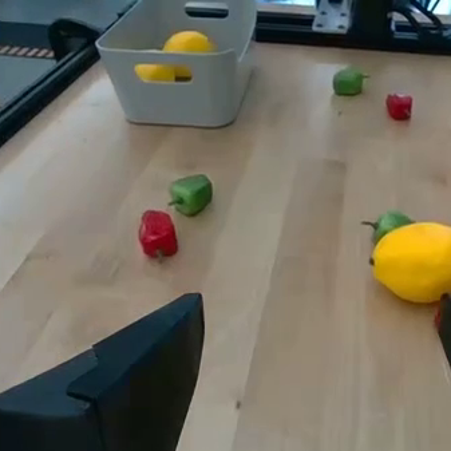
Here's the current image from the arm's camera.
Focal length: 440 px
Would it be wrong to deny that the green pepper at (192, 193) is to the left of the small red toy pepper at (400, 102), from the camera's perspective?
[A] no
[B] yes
[B] yes
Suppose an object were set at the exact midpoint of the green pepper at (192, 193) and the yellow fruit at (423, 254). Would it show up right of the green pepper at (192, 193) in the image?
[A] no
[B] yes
[B] yes
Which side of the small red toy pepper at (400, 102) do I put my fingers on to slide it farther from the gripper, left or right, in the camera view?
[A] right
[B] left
[B] left
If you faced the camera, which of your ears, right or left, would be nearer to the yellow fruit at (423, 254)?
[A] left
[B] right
[A] left
